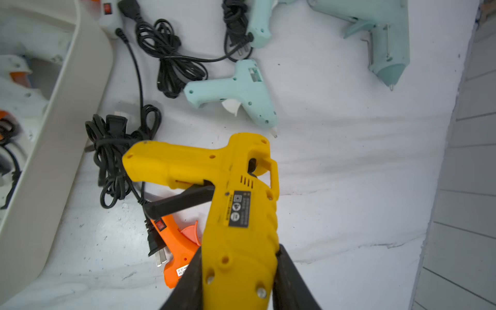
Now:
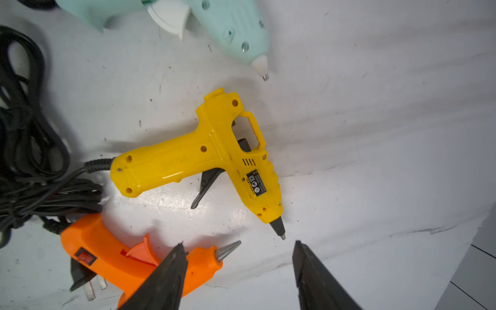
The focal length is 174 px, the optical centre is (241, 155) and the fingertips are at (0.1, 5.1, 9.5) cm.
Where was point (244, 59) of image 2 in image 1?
[266, 127]
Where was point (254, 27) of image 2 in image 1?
[271, 114]
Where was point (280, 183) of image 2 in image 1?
[281, 198]
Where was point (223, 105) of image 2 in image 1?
[251, 138]
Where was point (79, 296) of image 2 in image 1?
[137, 272]
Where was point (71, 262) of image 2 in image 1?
[148, 234]
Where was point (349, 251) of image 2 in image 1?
[329, 256]
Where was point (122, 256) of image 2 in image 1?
[178, 232]
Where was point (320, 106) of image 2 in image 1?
[306, 153]
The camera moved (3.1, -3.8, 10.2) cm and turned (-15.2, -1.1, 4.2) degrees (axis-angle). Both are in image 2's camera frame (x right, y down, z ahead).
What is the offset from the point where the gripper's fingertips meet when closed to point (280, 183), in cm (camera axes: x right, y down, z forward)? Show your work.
Same point in image 1: (281, 198)
Lens distortion: small
Without the rotation = (281, 198) rotated by (15.2, 1.1, -4.2) degrees = (285, 148)
Parallax in y = 148 − 183 = -35 px
Pixels from centre = 148 − 155 = -7 px
Depth = (focal length × move down − pixels from centre × move ahead) ÷ parallax = (174 × (-3.8) − (-7) × 10.2) ÷ (-35) = (-661.2 − (-71.4)) ÷ (-35) = -589.8 ÷ (-35) = 16.9 cm
Right of the camera = (x − centre x) × depth ÷ focal length = (280 − 241) × 16.9 ÷ 174 = 3.8 cm
Down from the camera = (y − centre y) × depth ÷ focal length = (183 − 155) × 16.9 ÷ 174 = 2.7 cm
Offset = (right, down, depth) − fingertips = (3.8, 2.7, 16.9) − (0.1, 5.1, 9.5) = (3.7, -2.4, 7.4) cm
Between the fingers? no
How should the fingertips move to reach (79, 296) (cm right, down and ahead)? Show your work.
Same point in image 1: (137, 272)
Lens distortion: small
Without the rotation = (137, 272) rotated by (15.2, 1.1, -4.2) degrees = (160, 219)
Parallax in x = 160 − 79 = 81 px
Pixels from centre = 160 − 241 = -81 px
Depth = (focal length × move right − pixels from centre × move ahead) ÷ parallax = (174 × 3.1 − (-81) × 10.2) ÷ 81 = (539.4 − (-826.2)) ÷ 81 = 1365.6 ÷ 81 = 16.9 cm
Right of the camera ≈ -15.8 cm
Down from the camera ≈ 13.0 cm
Offset = (right, down, depth) − fingertips = (-15.8, 13.0, 16.9) − (0.1, 5.1, 9.5) = (-15.9, 7.9, 7.4) cm
Between the fingers? no
